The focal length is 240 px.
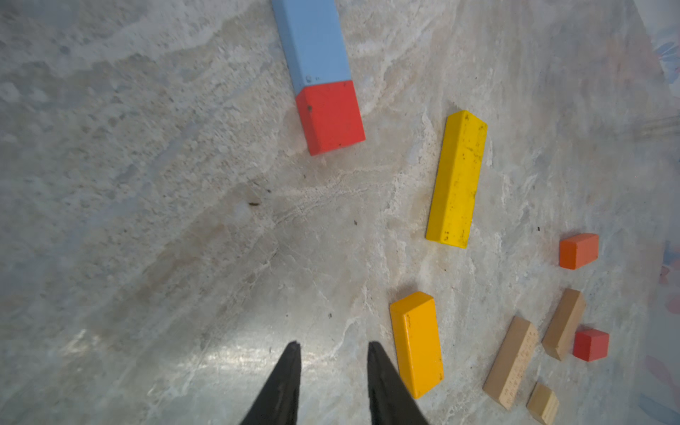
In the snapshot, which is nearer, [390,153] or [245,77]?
[245,77]

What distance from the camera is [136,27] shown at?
3.86 inches

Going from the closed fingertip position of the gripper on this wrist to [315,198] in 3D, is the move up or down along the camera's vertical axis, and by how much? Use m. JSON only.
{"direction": "up", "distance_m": 0.060}

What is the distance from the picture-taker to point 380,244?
0.161 meters

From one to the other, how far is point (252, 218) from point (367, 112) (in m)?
0.093

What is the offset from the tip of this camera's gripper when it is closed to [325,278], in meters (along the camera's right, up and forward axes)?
(-0.006, 0.015, 0.048)

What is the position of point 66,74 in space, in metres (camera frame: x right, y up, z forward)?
(-0.102, 0.051, 0.090)

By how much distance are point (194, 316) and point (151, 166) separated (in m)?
0.067

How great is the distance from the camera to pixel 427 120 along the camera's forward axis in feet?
0.569

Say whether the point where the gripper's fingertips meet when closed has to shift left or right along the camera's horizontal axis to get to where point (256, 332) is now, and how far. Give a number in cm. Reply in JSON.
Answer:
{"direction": "left", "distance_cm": 4.2}

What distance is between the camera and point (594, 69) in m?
0.292

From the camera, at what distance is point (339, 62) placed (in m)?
0.124

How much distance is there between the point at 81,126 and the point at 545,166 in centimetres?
36.0

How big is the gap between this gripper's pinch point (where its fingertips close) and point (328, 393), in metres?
0.075

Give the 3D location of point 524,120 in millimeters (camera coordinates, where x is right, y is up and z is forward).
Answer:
(183, 87, 230)

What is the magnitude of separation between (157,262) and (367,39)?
0.533ft

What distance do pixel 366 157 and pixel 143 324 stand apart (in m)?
0.139

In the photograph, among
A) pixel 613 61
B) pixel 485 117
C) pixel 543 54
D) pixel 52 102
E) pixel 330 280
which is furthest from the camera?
pixel 613 61

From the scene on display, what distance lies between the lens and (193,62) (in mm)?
107

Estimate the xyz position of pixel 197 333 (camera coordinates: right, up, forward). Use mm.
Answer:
(-66, -53, 114)

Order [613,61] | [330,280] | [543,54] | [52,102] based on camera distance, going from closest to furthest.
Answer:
[52,102] → [330,280] → [543,54] → [613,61]

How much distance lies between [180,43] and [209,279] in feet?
0.331

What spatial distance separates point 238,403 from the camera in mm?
124

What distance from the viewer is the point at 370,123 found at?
15.1 centimetres

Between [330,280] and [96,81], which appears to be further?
[330,280]

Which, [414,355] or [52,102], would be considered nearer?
[52,102]

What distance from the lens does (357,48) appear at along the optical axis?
5.70 inches
